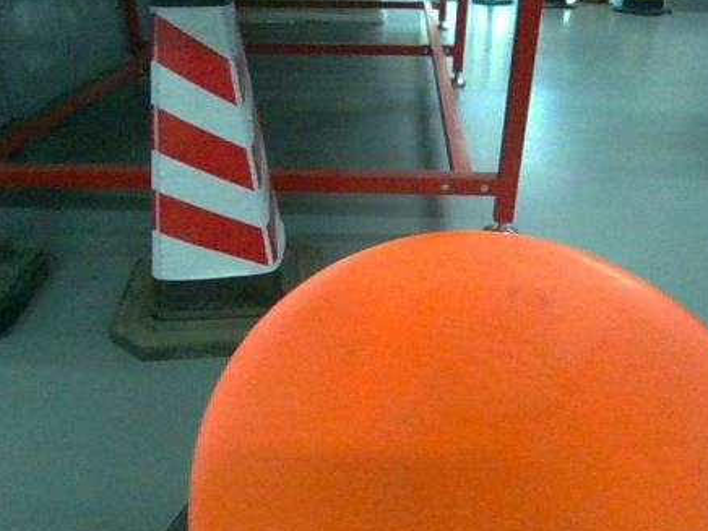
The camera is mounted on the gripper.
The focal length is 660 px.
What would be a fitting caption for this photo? A big rounded orange object sits in front of a striped cone and a red metal frame.
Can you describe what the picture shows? A large, smooth orange object fills the lower right, with a red-and-white striped traffic cone and a red metal frame standing on a grey floor behind it.
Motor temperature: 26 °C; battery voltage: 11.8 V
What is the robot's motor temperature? 26 °C
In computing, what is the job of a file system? A file system organizes how data is stored and found on a storage device.
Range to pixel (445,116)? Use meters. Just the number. 1.79
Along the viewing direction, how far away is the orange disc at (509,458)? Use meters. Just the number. 0.07
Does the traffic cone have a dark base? Yes, it does.
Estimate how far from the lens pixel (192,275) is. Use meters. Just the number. 1.09
